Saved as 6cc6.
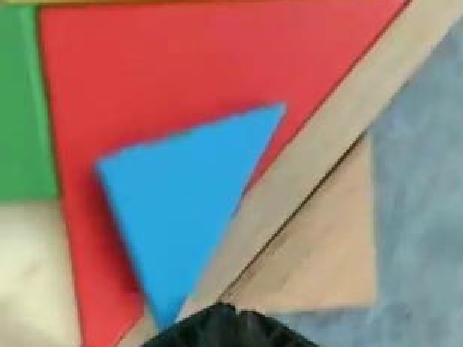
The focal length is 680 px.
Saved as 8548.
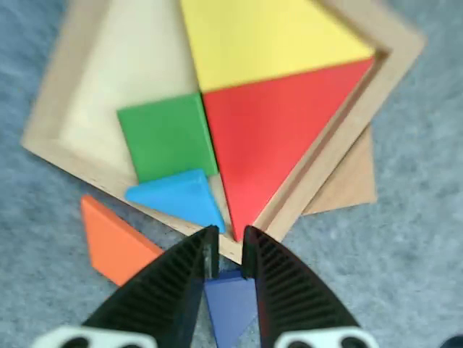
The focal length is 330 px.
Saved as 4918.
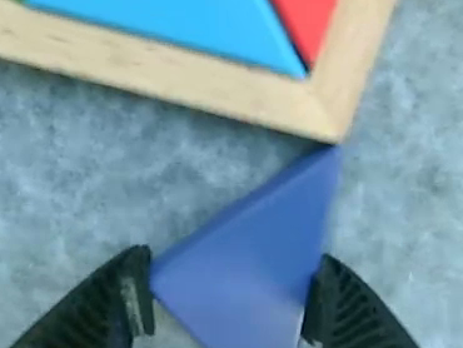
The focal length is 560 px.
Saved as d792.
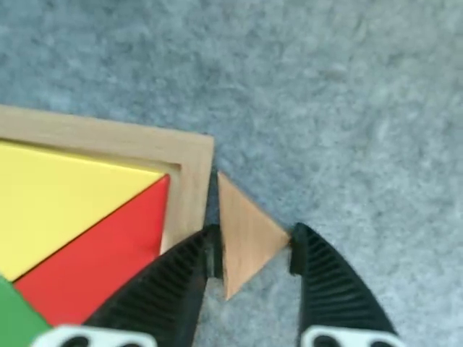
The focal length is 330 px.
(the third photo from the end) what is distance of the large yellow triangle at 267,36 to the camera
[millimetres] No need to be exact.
approx. 123 millimetres
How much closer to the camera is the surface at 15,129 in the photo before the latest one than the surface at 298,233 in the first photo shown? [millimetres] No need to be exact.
21 millimetres
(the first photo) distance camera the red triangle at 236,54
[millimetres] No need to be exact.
approx. 125 millimetres
